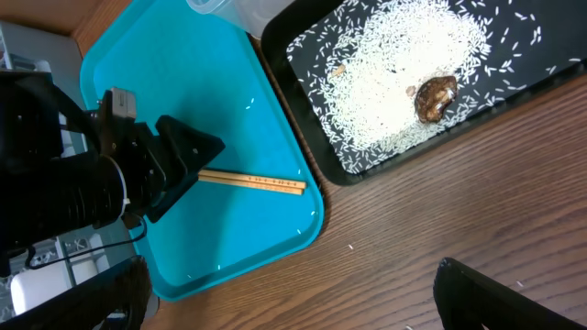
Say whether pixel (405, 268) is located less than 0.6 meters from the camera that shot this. Yes.
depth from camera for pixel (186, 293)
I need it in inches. Roughly 15.7 inches.
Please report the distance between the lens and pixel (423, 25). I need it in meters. Roughly 0.276 meters.
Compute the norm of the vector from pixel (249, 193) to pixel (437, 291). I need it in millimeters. Roughly 288 millimeters.
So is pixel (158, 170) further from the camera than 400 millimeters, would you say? No.
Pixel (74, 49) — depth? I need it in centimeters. Roughly 50.9 centimeters.
